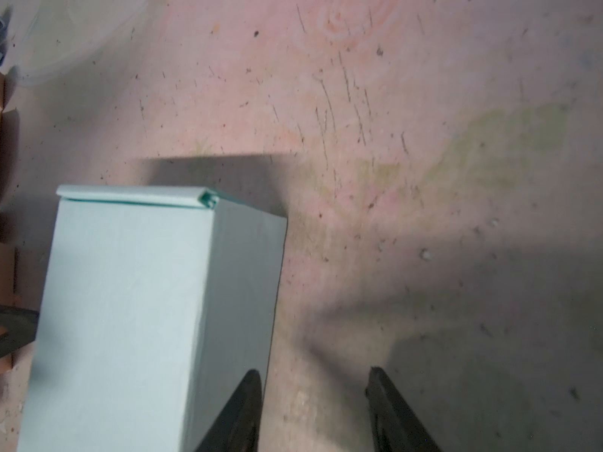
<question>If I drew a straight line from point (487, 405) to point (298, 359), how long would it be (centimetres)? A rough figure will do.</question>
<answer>Close to 7 centimetres.</answer>
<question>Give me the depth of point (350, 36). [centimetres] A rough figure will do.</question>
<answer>It's about 13 centimetres away.</answer>
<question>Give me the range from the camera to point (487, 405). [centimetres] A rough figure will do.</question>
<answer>That's 8 centimetres.</answer>
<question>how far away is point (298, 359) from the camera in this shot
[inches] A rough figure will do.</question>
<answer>The depth is 5 inches.</answer>
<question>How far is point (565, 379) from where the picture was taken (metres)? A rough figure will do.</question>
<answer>Estimated at 0.08 metres.</answer>
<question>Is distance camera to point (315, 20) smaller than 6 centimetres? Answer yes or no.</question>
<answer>no</answer>
